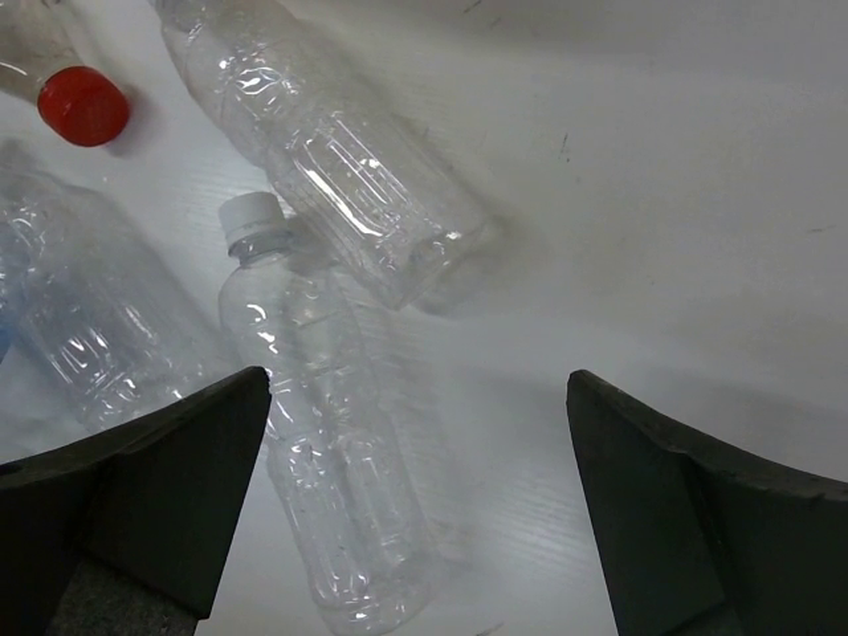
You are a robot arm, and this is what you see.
Q: With the picture turned half a revolution, where would the red cap at <84, 106> lie relative to the gripper, left or right?
A: Right.
Q: If the photo were rotated 180 degrees, which side of the red cap at <84, 106> would the bottle at <339, 477> be on, left or right?
A: Left.
